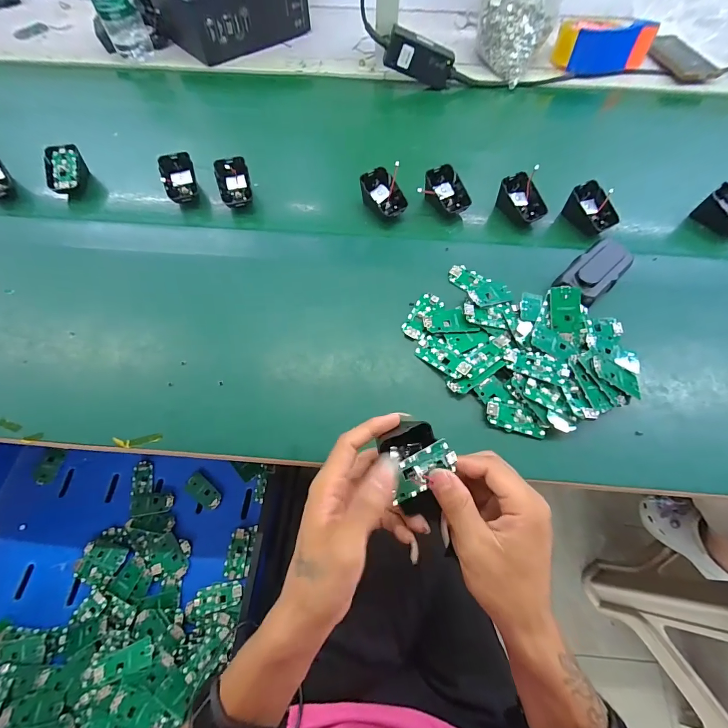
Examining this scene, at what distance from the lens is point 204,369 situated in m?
0.396

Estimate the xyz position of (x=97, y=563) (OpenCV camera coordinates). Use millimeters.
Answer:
(-386, 289, 514)

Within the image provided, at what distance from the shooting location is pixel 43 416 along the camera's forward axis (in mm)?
374

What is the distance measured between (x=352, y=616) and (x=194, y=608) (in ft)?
0.858

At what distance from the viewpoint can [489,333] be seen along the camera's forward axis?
0.407 m

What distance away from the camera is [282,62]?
0.687 meters

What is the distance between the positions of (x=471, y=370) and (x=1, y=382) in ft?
1.659

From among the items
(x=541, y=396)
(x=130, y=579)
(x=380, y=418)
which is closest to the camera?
(x=380, y=418)

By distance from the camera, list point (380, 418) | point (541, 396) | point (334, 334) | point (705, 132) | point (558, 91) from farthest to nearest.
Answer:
point (558, 91) → point (705, 132) → point (334, 334) → point (541, 396) → point (380, 418)

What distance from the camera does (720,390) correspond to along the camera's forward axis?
39.1cm

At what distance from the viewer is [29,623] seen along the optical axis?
0.485 meters

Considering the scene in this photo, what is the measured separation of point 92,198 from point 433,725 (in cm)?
78.4

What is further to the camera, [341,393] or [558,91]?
[558,91]

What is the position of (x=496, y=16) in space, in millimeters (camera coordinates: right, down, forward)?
(226, -593, 606)

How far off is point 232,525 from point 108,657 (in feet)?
0.655

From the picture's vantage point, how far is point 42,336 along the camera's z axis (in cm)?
41.1

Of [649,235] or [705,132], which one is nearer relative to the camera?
[649,235]

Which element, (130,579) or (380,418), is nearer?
(380,418)

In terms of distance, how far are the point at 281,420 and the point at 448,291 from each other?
250 mm

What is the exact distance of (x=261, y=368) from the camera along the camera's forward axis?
0.399 metres

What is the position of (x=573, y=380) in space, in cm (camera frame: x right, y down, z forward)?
(21.9, 1.8, 37.2)

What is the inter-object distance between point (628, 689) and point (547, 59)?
1382mm

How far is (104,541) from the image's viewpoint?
1.739ft
